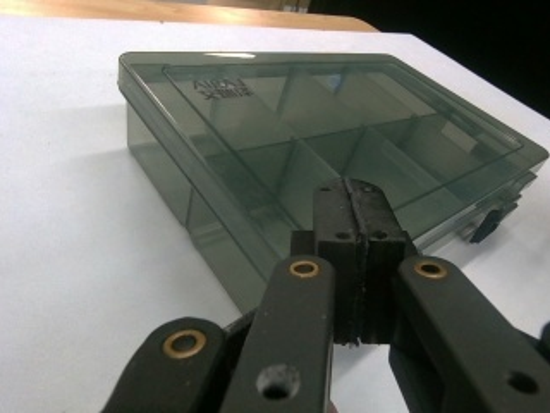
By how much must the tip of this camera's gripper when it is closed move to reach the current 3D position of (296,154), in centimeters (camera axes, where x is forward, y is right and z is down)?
(5.1, -1.0, -2.5)

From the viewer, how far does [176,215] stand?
166 mm

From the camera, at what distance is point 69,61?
0.23 meters

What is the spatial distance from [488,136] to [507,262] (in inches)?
3.07

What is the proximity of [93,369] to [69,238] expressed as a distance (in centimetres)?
5.3

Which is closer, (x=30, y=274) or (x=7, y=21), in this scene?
(x=30, y=274)

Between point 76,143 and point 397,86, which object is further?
point 397,86

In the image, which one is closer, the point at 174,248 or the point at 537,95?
the point at 174,248

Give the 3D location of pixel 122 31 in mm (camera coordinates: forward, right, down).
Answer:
(280, -110, -127)

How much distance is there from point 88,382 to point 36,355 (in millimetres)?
17

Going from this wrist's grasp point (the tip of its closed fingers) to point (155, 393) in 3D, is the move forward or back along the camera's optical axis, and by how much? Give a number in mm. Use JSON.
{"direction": "back", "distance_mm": 60}

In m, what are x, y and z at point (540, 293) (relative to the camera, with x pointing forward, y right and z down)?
(0.196, 0.149, 0.049)

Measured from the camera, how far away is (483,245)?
0.701 ft

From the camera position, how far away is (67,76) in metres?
0.22

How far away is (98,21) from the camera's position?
0.28 m

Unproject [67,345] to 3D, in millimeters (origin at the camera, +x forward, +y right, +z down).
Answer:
(119, -63, 42)

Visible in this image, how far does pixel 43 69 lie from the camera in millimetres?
220

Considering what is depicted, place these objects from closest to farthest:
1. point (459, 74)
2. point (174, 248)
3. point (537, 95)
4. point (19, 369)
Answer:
point (19, 369)
point (174, 248)
point (459, 74)
point (537, 95)

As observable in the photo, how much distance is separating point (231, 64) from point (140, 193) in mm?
79

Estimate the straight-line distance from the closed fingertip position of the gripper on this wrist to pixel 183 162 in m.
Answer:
0.06

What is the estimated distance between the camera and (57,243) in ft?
0.47

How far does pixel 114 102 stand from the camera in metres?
0.22

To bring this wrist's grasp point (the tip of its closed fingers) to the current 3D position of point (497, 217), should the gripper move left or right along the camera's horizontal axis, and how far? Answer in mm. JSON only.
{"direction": "right", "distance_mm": 105}

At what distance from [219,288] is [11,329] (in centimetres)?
6.4

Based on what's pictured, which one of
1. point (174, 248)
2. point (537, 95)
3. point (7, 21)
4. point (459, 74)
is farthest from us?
point (537, 95)

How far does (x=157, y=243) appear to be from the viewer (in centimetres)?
15.4

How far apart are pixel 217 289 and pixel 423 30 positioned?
3.910ft
